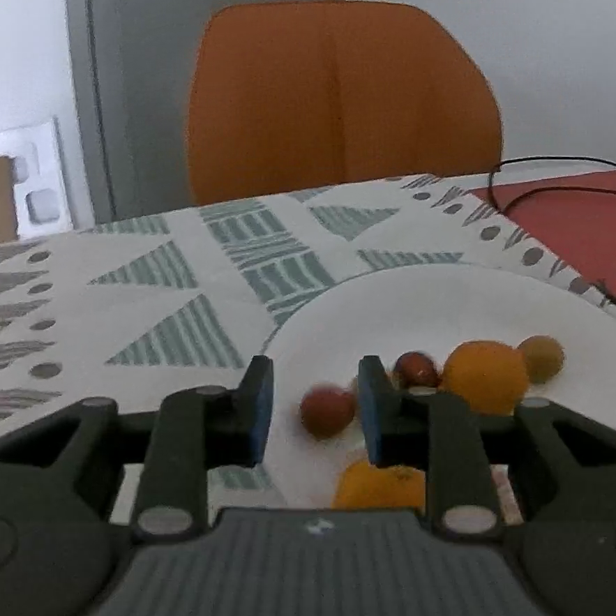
Would a block dropped immediately to the image-right of the small orange near (488, 372) crowd the space between the small orange near (488, 372) and the red fruit near (329, 404)? Return JSON. -> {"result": "no"}
Does nudging the small orange near (488, 372) toward the left edge of the picture mean closing in on the red fruit near (329, 404) sideways? Return JSON. -> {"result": "yes"}
